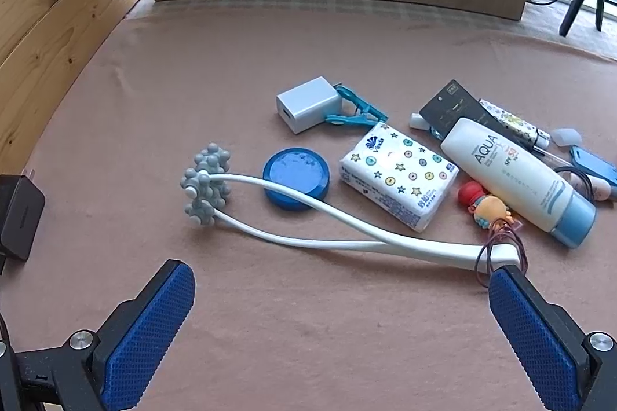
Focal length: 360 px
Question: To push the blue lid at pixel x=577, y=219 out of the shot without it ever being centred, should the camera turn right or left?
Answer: left

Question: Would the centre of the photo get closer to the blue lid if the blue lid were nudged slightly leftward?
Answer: yes

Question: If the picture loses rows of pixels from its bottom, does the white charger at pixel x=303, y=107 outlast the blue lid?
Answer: yes

